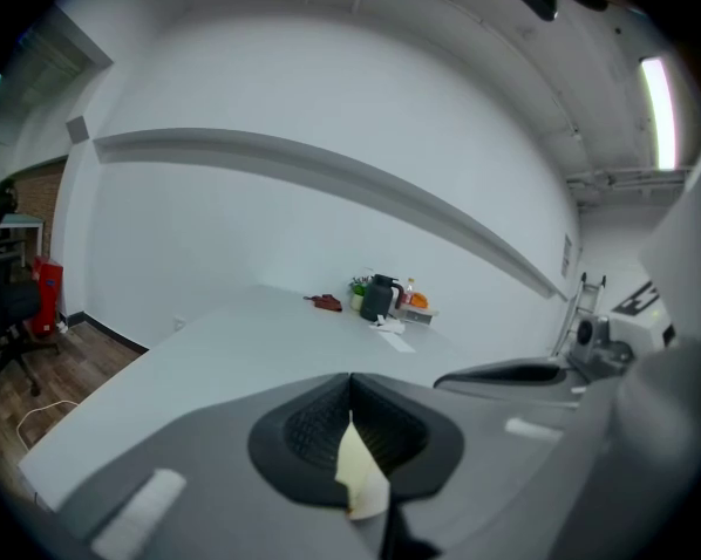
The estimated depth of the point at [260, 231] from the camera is 80.8 centimetres.
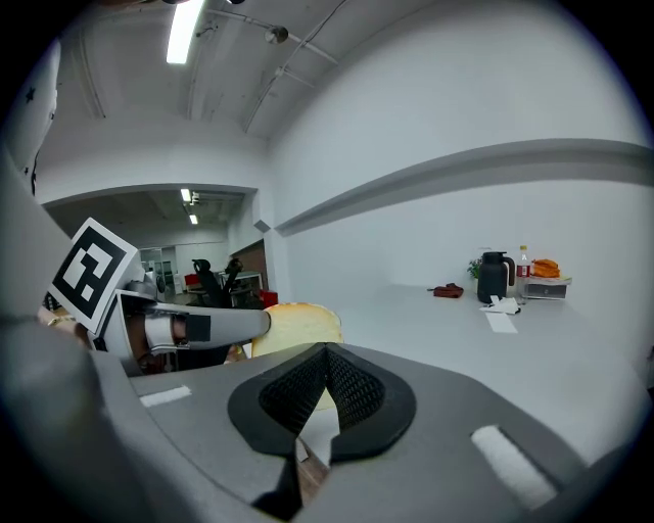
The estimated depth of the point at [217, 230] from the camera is 506.8 centimetres.
